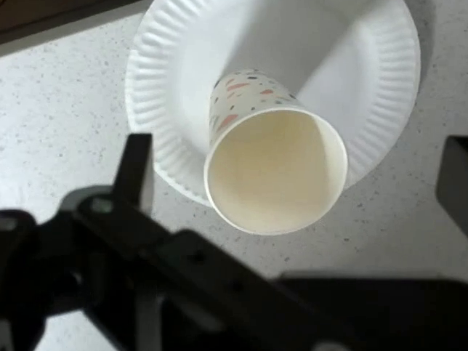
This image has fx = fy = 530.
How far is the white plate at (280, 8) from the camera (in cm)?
41.2
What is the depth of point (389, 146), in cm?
44.9
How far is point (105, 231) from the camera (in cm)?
10.7
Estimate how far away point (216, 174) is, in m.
0.331
